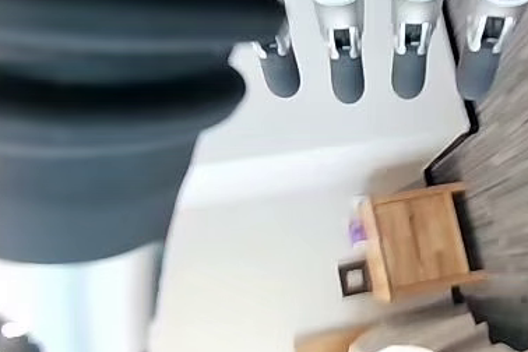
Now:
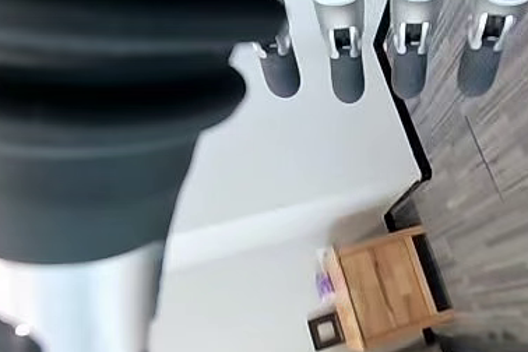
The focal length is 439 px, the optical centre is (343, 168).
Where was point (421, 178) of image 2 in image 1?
[468, 130]
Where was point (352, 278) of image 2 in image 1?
[385, 229]
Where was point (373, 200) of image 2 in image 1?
[414, 152]
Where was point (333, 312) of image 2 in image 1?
[363, 260]
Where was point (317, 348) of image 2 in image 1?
[345, 294]
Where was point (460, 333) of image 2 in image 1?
[491, 295]
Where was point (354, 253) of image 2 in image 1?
[389, 203]
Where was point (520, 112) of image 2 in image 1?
out of view
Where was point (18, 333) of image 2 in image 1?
on the gripper
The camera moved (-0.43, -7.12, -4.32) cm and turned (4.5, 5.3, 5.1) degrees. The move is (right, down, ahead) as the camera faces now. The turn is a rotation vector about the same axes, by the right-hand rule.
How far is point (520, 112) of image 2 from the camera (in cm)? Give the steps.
Same point in image 1: out of view, so can't triangulate
Depth by eye ≈ 102.7 cm
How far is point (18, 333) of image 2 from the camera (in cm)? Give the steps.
Same point in image 1: it moves with the camera, so can't triangulate
Depth by eye ≈ 10.2 cm
